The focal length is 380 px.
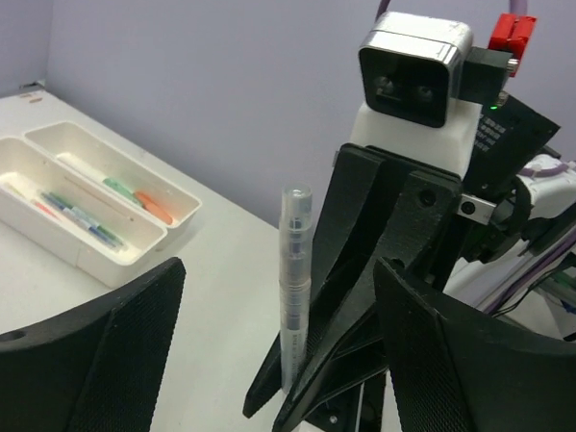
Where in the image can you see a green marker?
(122, 187)

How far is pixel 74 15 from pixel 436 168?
0.83 metres

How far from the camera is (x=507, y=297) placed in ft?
2.28

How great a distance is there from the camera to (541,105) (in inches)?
22.35

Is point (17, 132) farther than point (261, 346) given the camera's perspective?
Yes

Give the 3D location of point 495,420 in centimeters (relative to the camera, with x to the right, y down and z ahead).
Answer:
(3.6, 3.5, 6.2)

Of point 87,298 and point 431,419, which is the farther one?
point 87,298

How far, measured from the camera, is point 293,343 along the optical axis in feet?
0.45

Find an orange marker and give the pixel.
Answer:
[155, 207]

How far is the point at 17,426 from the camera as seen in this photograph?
62 millimetres

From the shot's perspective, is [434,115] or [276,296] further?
[276,296]

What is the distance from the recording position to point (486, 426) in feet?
0.21

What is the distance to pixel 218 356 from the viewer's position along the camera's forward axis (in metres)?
0.49

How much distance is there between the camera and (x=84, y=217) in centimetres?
55.3

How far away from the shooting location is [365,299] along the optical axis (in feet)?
0.50

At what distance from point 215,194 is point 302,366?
2.087 feet

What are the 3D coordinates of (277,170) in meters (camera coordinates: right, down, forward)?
(-0.021, -0.091, 0.758)

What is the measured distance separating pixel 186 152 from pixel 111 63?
22.5 cm

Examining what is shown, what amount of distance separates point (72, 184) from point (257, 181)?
1.120 ft
